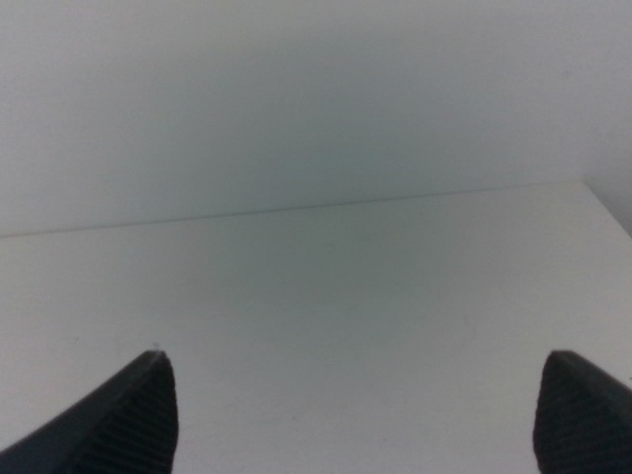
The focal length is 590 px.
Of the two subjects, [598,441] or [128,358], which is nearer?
[598,441]

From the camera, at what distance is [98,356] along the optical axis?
1.522ft

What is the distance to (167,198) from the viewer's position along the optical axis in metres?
0.686

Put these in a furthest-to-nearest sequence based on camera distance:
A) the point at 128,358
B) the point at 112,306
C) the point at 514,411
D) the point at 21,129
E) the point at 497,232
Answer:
the point at 21,129, the point at 497,232, the point at 112,306, the point at 128,358, the point at 514,411

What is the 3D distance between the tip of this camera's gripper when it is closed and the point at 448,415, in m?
0.273

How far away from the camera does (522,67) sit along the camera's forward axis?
591 mm

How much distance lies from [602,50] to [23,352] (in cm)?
58.7

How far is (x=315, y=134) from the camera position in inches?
25.11

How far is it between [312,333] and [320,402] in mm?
75

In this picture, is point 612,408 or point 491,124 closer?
point 612,408

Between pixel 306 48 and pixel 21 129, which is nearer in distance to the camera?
pixel 306 48

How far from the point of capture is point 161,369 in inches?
4.23

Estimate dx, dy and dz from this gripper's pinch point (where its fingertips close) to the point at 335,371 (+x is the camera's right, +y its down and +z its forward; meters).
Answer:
(0.005, 0.063, 0.296)

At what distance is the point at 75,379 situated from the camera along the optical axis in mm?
440

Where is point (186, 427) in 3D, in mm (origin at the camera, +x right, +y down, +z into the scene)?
(-83, 121, 382)

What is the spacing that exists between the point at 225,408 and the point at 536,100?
0.434 metres

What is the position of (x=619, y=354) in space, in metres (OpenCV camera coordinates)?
(0.206, 0.080, 0.404)

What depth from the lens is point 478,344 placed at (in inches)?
16.78

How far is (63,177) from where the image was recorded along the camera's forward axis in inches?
26.78

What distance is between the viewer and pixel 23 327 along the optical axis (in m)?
0.509

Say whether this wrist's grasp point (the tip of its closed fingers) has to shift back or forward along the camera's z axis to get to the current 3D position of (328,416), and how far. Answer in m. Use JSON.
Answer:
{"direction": "forward", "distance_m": 0.260}

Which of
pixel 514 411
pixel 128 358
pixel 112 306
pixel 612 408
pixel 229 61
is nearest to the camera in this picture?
pixel 612 408

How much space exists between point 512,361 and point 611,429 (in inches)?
13.08

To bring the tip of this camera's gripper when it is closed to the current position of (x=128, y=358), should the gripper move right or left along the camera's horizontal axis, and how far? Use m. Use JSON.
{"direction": "left", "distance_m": 0.151}

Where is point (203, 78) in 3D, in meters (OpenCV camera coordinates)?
(-0.116, -0.163, 0.616)

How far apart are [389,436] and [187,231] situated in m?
0.358

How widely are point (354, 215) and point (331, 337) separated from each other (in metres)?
0.212
